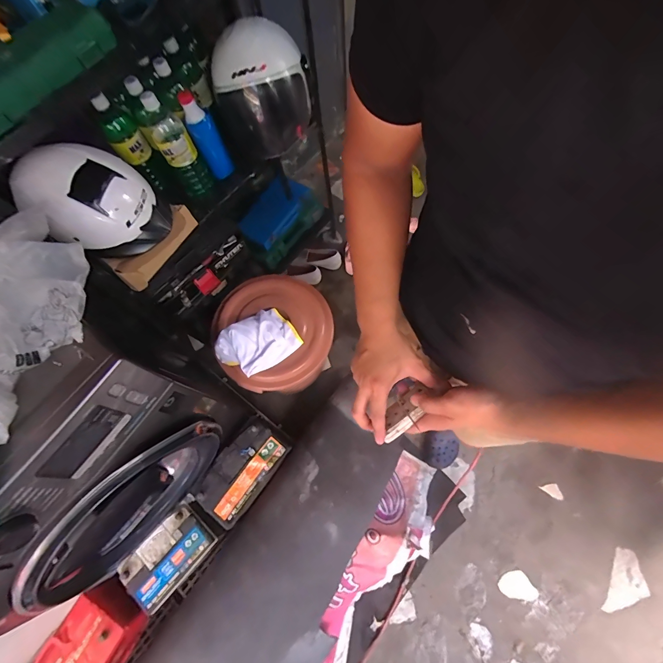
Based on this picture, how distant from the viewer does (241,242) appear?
3.596ft

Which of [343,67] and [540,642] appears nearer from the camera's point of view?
[540,642]

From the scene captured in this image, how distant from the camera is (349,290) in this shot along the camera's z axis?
1475mm

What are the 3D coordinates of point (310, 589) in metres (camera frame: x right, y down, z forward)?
(-0.058, 0.722, 0.941)

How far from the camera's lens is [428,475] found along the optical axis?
121.9 cm

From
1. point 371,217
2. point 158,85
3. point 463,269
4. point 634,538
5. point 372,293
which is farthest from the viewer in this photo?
point 634,538

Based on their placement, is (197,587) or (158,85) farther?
(197,587)

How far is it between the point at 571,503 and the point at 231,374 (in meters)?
1.256

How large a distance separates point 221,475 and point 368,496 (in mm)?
460

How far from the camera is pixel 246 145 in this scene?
0.913 m

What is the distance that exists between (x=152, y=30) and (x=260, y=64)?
0.810ft

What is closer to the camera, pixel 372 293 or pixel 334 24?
pixel 372 293

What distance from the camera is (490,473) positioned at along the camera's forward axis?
4.079 feet

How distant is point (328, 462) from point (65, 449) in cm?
69.1

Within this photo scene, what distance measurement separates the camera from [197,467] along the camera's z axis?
97.8cm

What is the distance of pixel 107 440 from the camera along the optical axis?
1.890 feet

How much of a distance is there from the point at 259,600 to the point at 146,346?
3.180 ft

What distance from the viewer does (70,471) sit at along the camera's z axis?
0.547 metres

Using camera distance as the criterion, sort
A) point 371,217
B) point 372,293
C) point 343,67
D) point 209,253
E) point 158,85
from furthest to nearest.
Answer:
point 343,67
point 209,253
point 158,85
point 372,293
point 371,217

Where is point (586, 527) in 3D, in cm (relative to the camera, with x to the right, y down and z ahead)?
(88.0, 67.7, 116.2)

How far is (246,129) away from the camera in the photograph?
2.972 feet

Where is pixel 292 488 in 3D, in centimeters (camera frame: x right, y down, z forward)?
(-11.9, 48.1, 103.3)

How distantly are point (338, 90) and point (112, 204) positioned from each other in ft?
4.308
